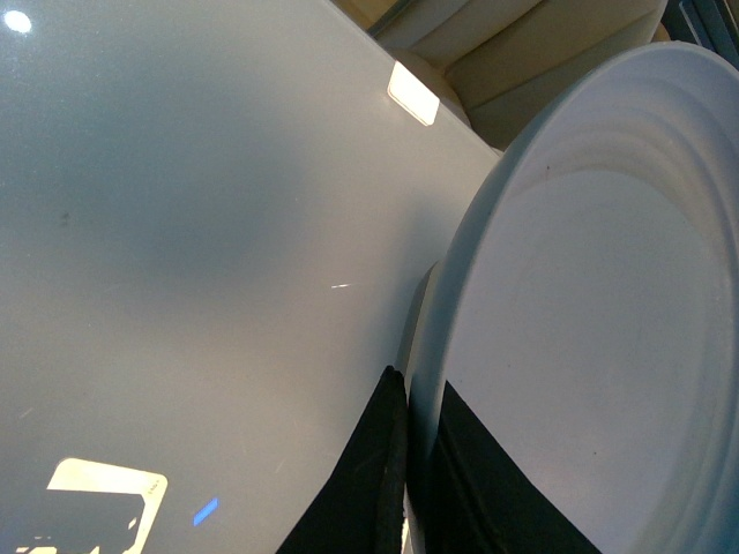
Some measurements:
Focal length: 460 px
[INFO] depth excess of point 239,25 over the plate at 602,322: 11 inches
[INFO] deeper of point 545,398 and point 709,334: point 709,334
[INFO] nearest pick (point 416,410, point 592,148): point 416,410
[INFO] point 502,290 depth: 5 inches
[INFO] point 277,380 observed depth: 16 inches
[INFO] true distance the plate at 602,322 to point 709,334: 3 inches
